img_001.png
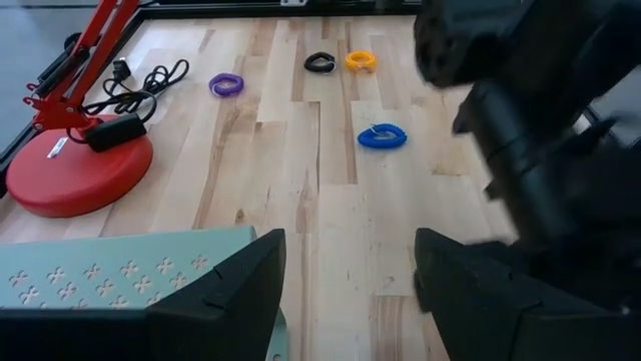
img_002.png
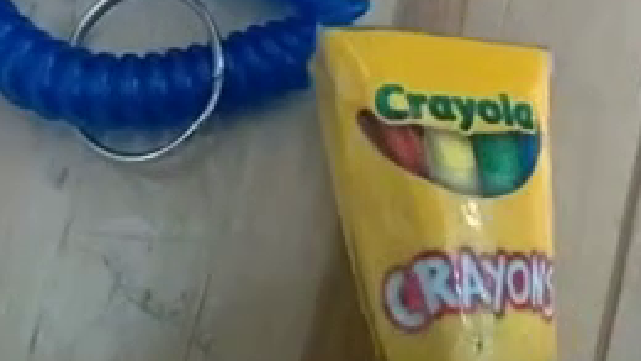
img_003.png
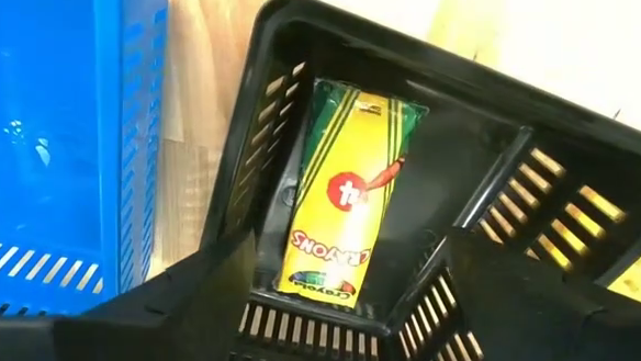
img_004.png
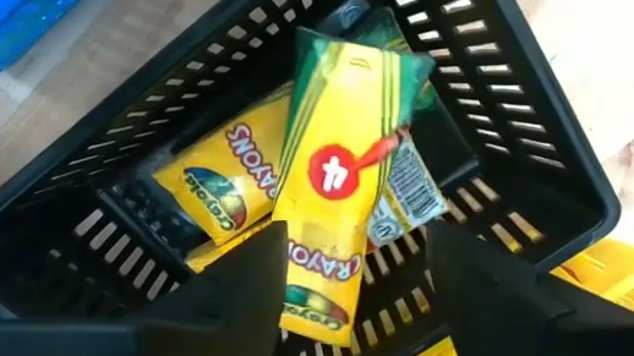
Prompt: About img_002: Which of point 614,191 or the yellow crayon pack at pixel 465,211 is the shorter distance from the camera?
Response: Going with the yellow crayon pack at pixel 465,211.

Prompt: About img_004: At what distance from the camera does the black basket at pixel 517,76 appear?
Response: It's 100mm away.

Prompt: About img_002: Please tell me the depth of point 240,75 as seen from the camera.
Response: Roughly 114mm.

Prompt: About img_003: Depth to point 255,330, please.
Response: Its depth is about 166mm.

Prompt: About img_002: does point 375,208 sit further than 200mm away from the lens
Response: no

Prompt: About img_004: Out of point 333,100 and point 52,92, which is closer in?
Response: That would be point 333,100.

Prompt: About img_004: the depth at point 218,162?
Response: Roughly 130mm from the viewpoint.

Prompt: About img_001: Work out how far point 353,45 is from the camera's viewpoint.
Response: 572mm.

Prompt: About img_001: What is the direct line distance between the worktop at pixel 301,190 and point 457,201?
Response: About 172mm.

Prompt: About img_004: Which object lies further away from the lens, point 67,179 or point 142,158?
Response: That would be point 142,158.

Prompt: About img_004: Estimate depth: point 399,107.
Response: 97mm.

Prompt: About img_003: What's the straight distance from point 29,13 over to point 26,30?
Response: The distance is about 6mm.

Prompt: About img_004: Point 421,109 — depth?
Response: The camera is 146mm from point 421,109.

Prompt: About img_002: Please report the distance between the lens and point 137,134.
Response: 115mm, roughly.

